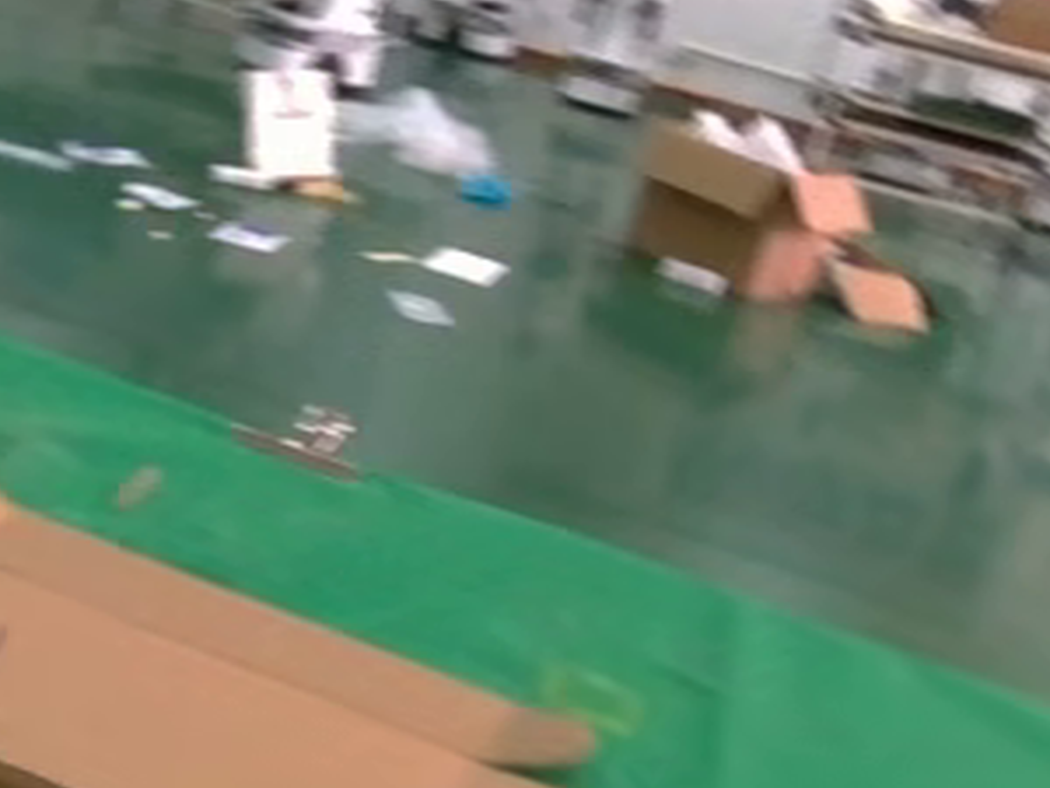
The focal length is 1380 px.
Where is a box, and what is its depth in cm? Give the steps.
Pixel: (729, 215)
Endpoints: (640, 186), (826, 248)
Size in pixels = √((826 - 640)² + (248 - 186)²) = 196 px
Physical size ≈ 56.0 cm
Depth = focal length × physical size / size in pixels = 1380 × 56.0 / 196 = 394.3 cm
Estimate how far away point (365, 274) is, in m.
3.498
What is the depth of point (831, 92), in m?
5.091
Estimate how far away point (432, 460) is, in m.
2.726
